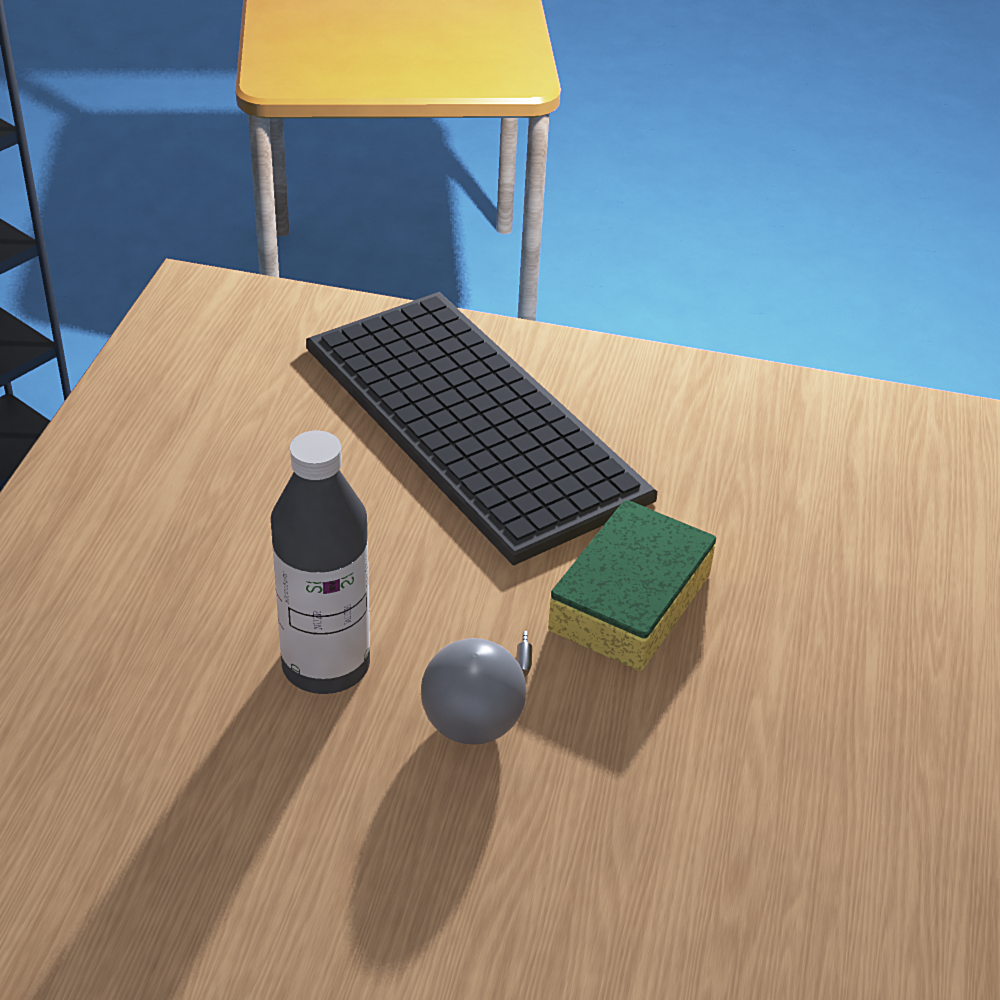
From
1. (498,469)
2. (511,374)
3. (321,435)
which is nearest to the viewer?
(321,435)

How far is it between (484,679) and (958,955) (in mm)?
318

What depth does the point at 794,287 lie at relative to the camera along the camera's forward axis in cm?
268.1

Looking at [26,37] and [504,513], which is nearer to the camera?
[504,513]

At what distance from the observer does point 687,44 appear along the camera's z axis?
3323 millimetres

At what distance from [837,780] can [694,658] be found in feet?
0.43

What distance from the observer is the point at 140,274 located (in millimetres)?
2635

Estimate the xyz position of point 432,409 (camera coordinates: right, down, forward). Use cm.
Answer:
(-5.2, -7.0, 125.6)

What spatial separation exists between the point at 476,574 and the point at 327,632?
0.524 feet

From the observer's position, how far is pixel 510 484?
1194 mm

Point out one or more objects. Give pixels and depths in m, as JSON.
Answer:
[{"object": "plug", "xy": [524, 654], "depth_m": 1.077}, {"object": "bottle", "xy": [321, 570], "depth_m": 0.983}]

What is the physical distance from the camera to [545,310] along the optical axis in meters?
2.60

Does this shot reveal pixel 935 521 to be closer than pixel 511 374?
Yes

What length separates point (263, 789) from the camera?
99.9 cm

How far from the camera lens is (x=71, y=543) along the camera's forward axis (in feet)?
3.79

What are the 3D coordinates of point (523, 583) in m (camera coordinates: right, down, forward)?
(0.017, 0.059, 1.142)

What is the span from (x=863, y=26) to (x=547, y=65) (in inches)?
55.90

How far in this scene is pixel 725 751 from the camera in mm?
1036
